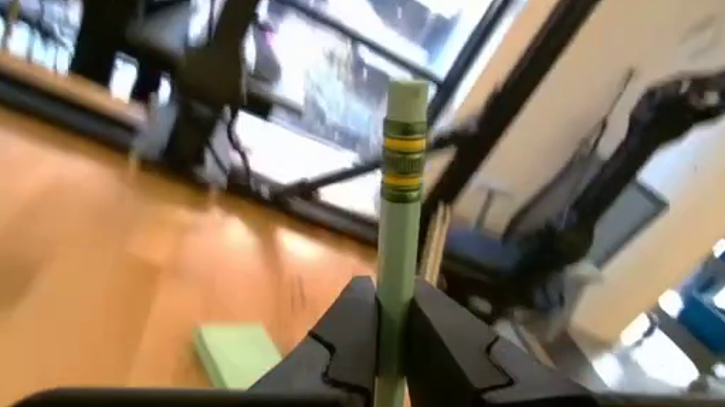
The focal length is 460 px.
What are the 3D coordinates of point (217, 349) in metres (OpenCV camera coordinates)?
(-0.123, 0.124, 0.377)

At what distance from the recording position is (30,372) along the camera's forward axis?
0.961 feet

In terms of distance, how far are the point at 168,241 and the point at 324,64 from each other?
305.3cm

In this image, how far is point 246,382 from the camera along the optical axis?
367 millimetres

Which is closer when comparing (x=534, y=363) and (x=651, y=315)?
(x=534, y=363)

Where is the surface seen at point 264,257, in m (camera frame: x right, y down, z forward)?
(-0.120, 0.066, 0.552)

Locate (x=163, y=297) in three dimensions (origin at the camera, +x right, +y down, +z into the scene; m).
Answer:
(-0.185, 0.087, 0.413)

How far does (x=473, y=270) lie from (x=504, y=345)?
2.462 ft

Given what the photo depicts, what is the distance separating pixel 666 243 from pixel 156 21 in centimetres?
328.7

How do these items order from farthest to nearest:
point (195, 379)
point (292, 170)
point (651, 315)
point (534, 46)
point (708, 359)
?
point (651, 315) > point (708, 359) > point (292, 170) > point (534, 46) > point (195, 379)

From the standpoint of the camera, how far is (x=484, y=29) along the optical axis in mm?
3311

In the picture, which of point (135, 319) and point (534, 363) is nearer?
point (534, 363)

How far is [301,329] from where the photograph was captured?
477 millimetres

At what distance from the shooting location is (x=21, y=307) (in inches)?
12.94

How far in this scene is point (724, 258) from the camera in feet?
11.060

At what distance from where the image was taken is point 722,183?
9.555ft

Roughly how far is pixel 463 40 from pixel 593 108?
108.4 cm

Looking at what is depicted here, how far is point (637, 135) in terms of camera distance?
0.716 meters

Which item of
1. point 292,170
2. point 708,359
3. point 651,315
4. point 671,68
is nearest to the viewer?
point 292,170

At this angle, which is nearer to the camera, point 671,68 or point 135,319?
point 135,319

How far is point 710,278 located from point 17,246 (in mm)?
4233

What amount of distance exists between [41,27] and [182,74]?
8.029ft

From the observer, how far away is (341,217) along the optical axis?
712mm
